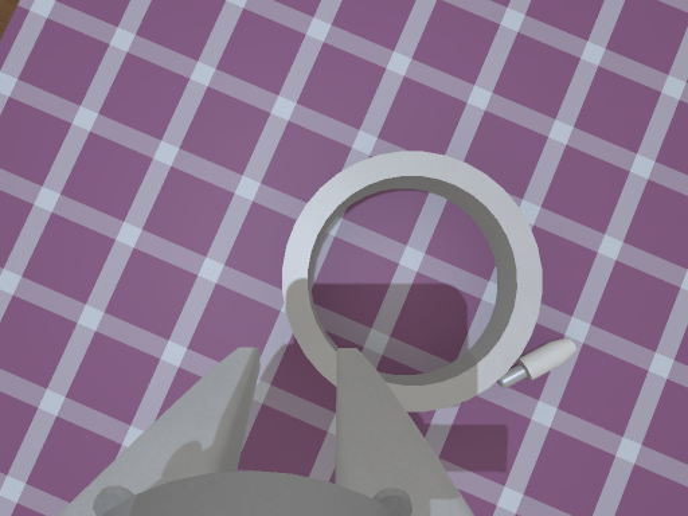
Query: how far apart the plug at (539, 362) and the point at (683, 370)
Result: Best guess: 63 millimetres.
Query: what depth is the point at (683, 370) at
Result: The camera is 217 millimetres from the point at (683, 370).
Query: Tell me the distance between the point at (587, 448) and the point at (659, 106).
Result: roughly 143 millimetres
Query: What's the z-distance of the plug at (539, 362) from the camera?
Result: That's 207 millimetres.
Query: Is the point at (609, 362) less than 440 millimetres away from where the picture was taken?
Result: Yep.
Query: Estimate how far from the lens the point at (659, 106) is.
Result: About 224 millimetres.
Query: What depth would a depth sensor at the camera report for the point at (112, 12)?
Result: Approximately 224 millimetres.
